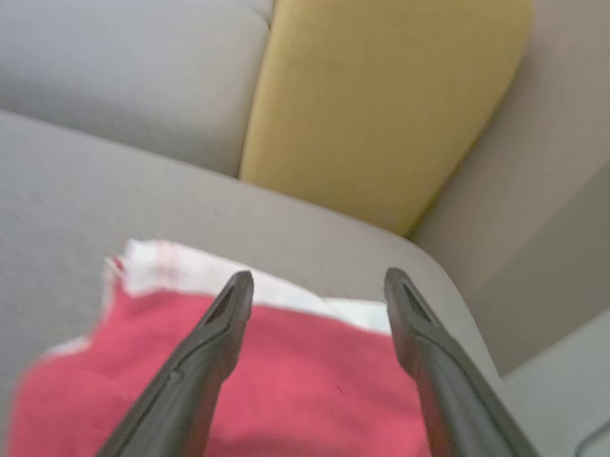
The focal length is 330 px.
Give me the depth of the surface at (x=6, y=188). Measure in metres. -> The depth is 0.255 metres.
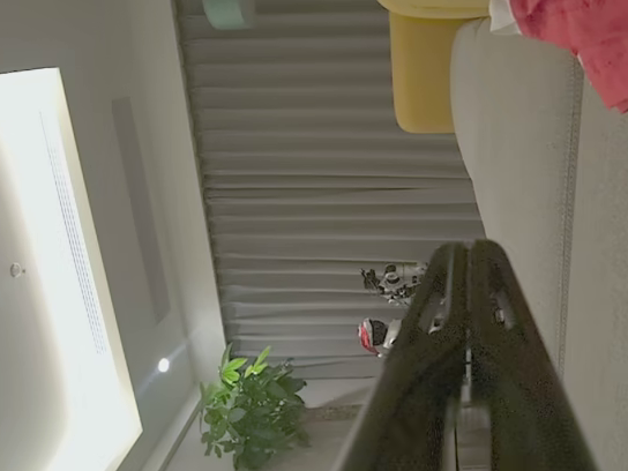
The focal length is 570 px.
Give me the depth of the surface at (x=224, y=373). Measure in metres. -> The depth is 4.065 metres.
